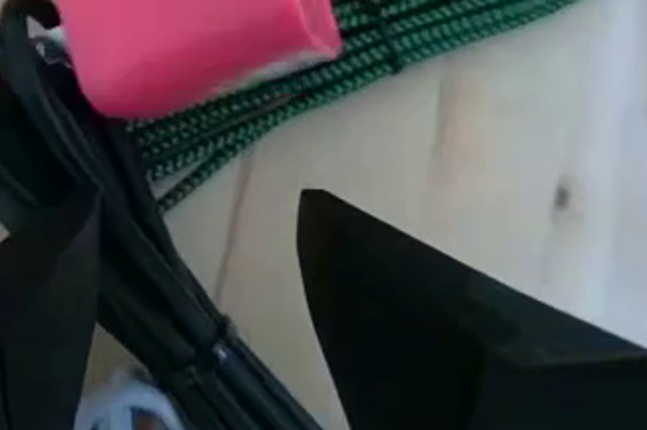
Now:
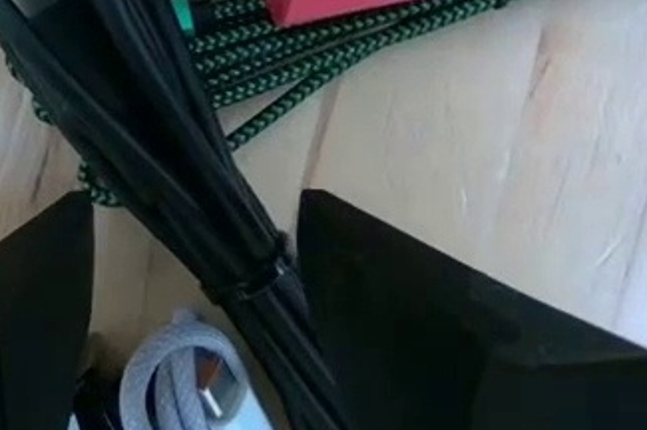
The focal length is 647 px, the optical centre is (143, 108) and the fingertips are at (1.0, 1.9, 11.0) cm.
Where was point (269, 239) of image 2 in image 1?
[212, 324]
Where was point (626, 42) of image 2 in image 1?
[517, 95]
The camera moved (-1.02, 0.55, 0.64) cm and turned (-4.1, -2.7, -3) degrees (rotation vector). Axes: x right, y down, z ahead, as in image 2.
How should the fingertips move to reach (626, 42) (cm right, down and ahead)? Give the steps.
Same point in image 1: (517, 95)
Lens distortion: small
With the camera's turn undone = (517, 95) rotated by (4.1, 2.7, 3) degrees = (561, 69)
Shift in x = 561 − 626 = -65 px
Pixels from centre = 561 − 143 = 418 px
Depth = (focal length × move right − pixels from centre × move ahead) / shift = (647 × (-1.02) − 418 × 0.64) / (-65) = (-659.94 − 267.52) / (-65) = -927.46 / (-65) = 14.3 cm
Right of the camera = (x − centre x) × depth / focal length = (626 − 143) × 14.3 / 647 = 10.7 cm
Down from the camera = (y − centre y) × depth / focal length = (42 − 108) × 14.3 / 647 = -1.5 cm
From the fingertips = (right, down, depth) − fingertips = (10.7, -1.5, 14.3) − (1.0, 1.9, 11.0) = (9.7, -3.4, 3.3) cm
Would the fingertips close on that exact spot? no
